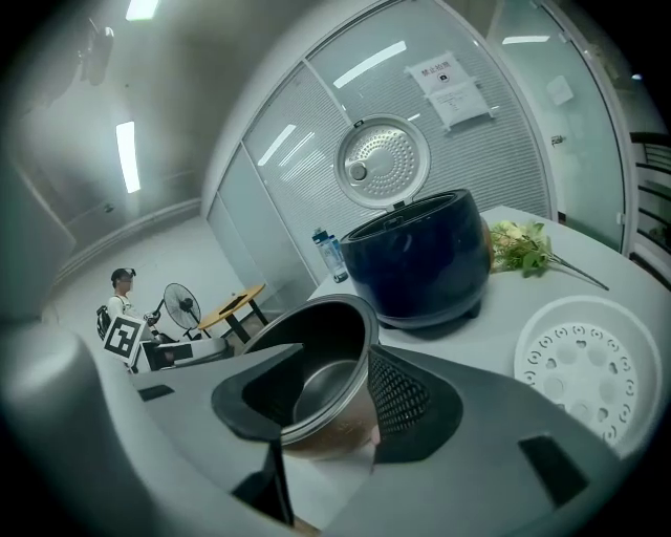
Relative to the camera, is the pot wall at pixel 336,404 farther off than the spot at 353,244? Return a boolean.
False
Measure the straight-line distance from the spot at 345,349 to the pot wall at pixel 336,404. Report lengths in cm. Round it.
Straight line: 16 cm.
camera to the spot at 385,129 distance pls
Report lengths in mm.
I'd say 338 mm.
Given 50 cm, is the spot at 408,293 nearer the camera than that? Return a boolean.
True
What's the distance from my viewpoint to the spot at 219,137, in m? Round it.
It's about 1.48 m away.
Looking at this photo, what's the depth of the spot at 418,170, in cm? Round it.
Somewhere near 35 cm.
